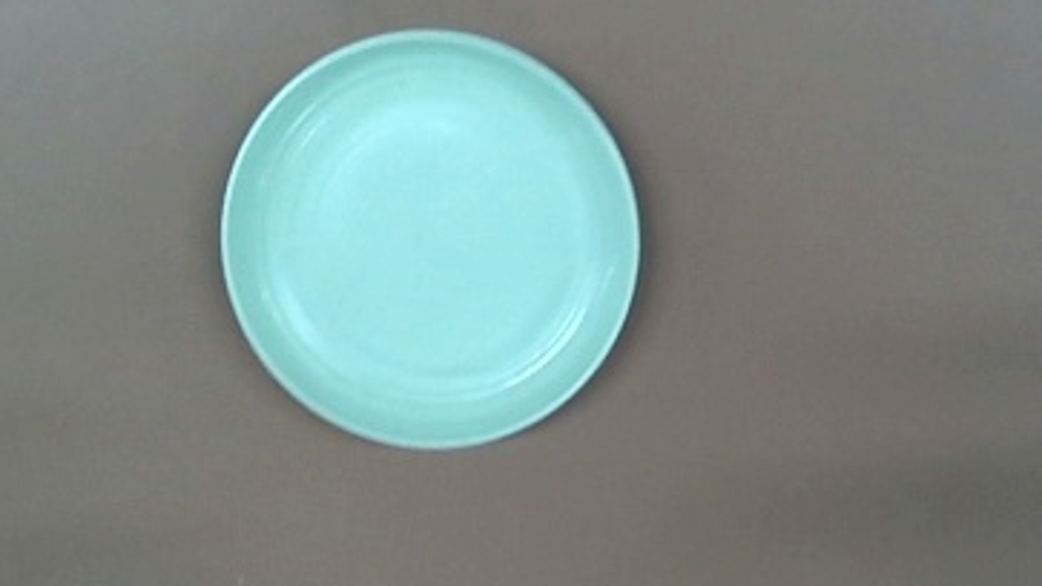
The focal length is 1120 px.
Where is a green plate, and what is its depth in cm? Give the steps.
Pixel: (434, 236)
Edge pixels: (222, 241), (641, 241)
Span in pixels = 641 - 222 = 419 px
True span ~ 20.0 cm
Distance from the camera = focal length * true span / span in pixels = 1120 * 20.0 / 419 = 53.5 cm
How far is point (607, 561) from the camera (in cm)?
58.9
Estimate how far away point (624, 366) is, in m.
0.566
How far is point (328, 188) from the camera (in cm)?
54.0
